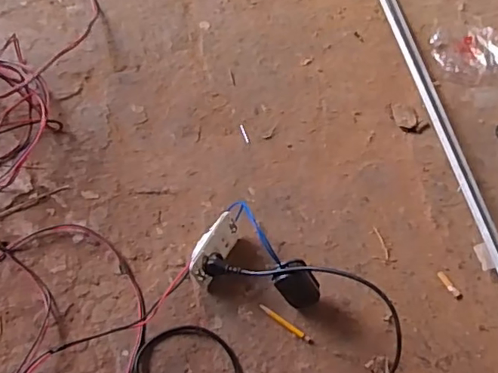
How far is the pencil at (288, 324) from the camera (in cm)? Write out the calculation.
Opposite edges: (259, 306), (313, 343)
True span across the line of sight ≈ 9.8 cm
Apparent span = sqrt((313 - 259)^2 + (343 - 306)^2) = 65 px
Focal length ≈ 520 px
Distance from the camera = focal length * true span / apparent span = 520 * 9.8 / 65 = 78.4 cm
